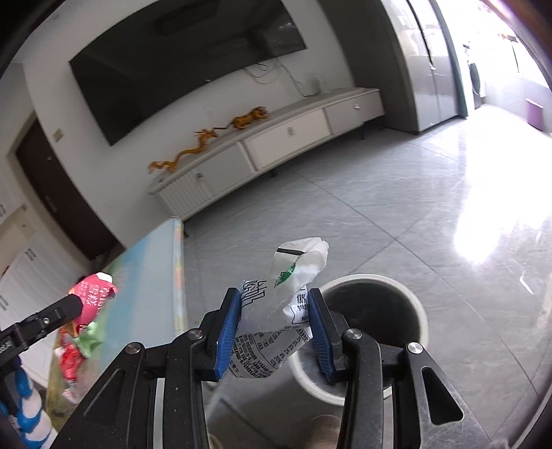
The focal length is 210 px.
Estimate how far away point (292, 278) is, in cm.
11.1
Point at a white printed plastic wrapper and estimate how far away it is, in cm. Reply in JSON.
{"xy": [273, 328], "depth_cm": 10.4}
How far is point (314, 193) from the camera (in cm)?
113.3
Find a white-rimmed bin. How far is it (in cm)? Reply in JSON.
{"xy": [376, 304], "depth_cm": 40.1}
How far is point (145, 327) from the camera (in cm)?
23.3
